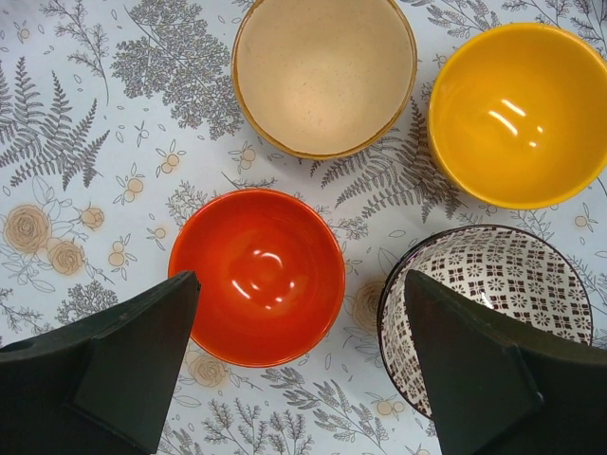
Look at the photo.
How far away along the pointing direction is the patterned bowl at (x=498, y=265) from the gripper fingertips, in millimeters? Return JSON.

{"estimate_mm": 55}

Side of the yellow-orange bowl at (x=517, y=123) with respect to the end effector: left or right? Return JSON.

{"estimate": "right"}

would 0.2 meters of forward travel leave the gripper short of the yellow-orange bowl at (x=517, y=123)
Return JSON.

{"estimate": false}

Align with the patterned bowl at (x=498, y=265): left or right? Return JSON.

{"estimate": "right"}

